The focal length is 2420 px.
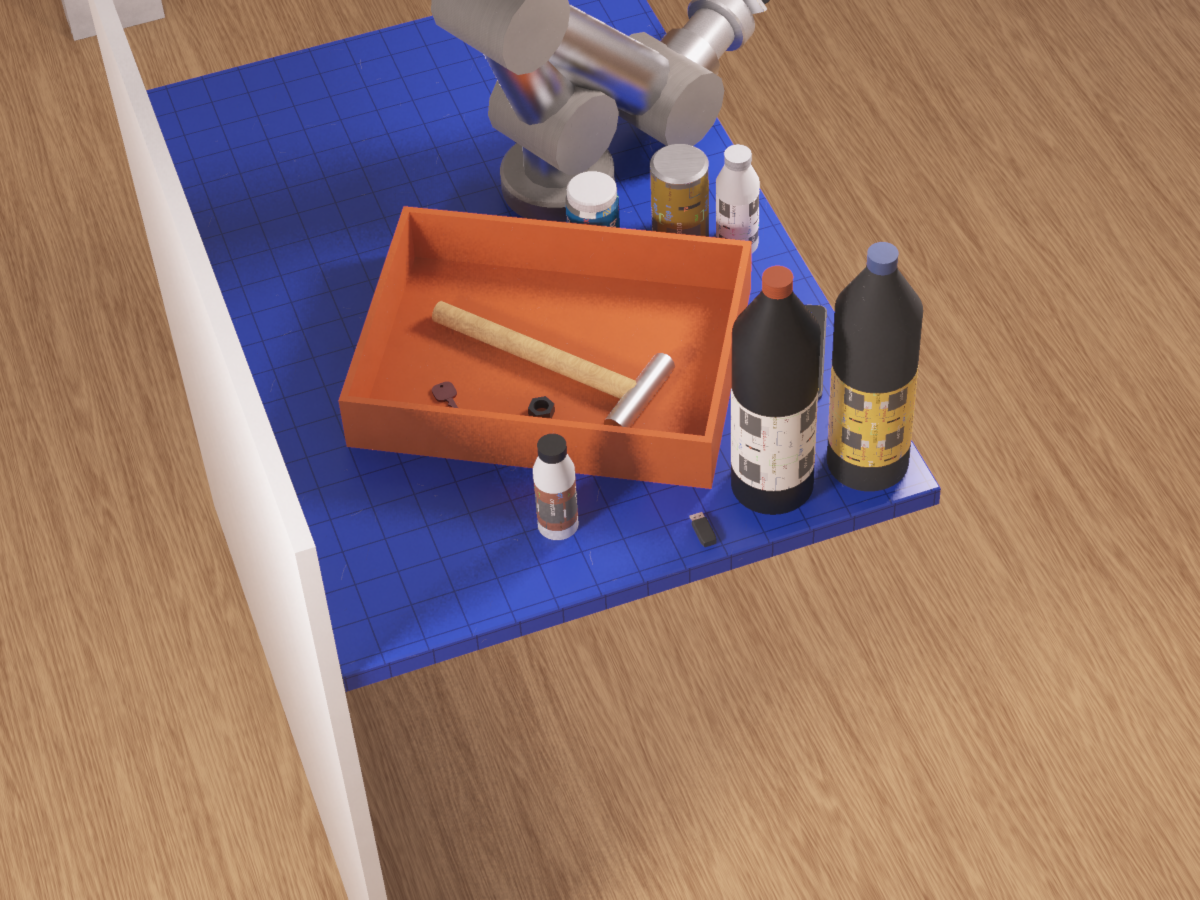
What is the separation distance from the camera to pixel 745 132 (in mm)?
4135

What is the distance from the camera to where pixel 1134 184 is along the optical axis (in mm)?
4017

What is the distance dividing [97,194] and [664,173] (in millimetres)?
1665

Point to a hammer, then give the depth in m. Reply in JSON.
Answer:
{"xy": [566, 363], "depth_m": 2.661}

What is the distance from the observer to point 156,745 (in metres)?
3.36

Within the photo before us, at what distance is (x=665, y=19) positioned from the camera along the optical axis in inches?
170.75

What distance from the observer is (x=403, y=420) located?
2.58 metres

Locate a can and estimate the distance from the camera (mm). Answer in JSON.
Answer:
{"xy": [680, 190], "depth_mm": 2714}

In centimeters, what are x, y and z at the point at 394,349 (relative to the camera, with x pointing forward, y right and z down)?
(271.6, -23.0, -11.3)

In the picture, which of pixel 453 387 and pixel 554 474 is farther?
pixel 453 387

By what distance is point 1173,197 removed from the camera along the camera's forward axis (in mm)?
3993

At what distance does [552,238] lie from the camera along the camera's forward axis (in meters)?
2.75

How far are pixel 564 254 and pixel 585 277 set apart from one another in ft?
0.12

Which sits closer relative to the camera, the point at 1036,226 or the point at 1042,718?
the point at 1042,718

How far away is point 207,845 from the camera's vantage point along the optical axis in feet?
10.68

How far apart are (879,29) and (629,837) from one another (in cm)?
171.1

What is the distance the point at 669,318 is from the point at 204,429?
801 millimetres

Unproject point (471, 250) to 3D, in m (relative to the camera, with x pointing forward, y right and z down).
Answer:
(2.785, -0.148, -0.229)

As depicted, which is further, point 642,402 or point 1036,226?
point 1036,226
